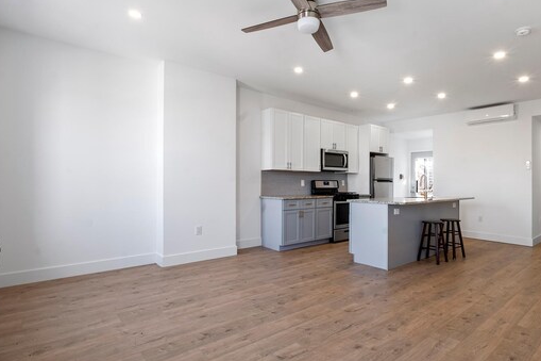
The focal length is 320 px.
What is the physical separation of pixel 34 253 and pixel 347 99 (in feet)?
16.8

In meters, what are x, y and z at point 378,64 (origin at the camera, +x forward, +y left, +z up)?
(4.07, -1.43, 1.52)

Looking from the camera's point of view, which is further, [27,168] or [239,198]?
[239,198]

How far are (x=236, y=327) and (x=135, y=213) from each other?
2.48 metres

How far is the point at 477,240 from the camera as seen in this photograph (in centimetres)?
592

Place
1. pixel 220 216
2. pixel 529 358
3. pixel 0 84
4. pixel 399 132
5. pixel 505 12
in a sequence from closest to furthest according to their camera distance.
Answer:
pixel 529 358 < pixel 505 12 < pixel 0 84 < pixel 220 216 < pixel 399 132

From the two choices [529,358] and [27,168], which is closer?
[529,358]

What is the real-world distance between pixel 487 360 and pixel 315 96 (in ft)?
15.3

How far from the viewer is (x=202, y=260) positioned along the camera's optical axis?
4541 millimetres

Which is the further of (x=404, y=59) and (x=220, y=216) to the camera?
(x=220, y=216)

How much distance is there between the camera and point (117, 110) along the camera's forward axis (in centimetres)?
418

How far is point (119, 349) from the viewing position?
7.25ft

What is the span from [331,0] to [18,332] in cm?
357

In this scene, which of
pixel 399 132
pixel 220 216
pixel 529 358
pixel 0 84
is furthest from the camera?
pixel 399 132

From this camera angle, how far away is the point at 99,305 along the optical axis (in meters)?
3.01

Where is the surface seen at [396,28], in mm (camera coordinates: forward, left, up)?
(3079, -1271, 1520)

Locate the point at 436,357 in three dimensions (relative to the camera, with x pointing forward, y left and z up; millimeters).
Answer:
(1962, -1074, -1140)

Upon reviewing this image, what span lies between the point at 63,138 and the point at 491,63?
5299 mm

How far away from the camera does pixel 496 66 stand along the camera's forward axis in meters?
3.93

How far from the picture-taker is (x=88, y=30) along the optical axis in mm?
3471

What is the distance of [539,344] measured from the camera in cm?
208

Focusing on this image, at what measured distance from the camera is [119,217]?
13.8ft

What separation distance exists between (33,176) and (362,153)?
559 centimetres
